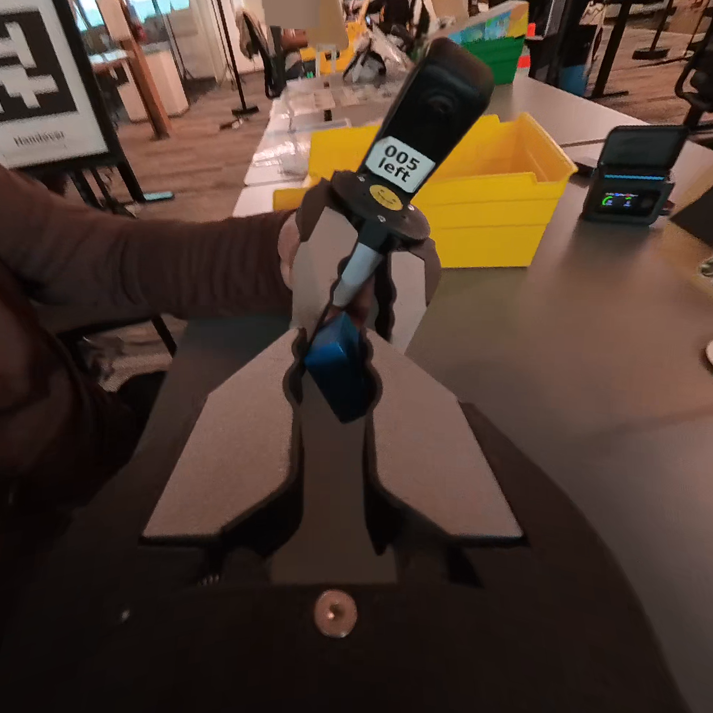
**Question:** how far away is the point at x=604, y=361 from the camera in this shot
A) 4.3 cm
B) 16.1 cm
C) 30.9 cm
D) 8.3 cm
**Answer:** C

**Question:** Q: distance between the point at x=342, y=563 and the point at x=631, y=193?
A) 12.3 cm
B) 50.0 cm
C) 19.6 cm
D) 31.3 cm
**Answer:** B

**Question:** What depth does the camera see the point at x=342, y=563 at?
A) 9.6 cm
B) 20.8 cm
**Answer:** B

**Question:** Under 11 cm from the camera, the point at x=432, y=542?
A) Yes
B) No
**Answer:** A

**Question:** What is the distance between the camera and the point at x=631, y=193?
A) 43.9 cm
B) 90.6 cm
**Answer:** A

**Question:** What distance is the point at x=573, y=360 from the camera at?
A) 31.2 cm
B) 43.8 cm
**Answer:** A

